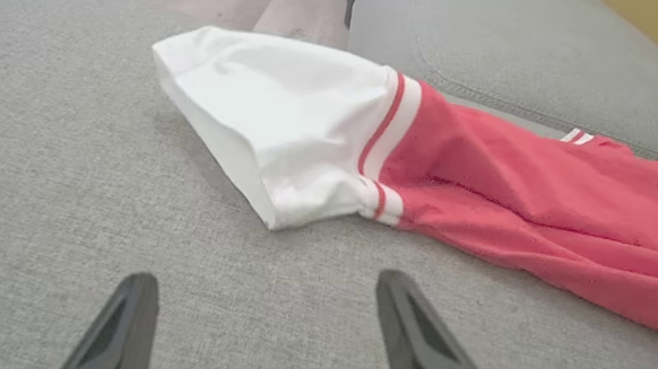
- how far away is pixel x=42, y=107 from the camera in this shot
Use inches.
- The camera is 10.3 inches from pixel x=42, y=107.
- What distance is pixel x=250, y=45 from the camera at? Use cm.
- The depth is 27.1 centimetres.
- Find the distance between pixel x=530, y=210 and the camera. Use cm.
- Looks like 28.1 centimetres.
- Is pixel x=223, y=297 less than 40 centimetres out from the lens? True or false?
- True
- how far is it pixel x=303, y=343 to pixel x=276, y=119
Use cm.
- It comes to 10.2 centimetres.
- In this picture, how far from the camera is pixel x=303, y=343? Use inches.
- It's roughly 7.7 inches from the lens.
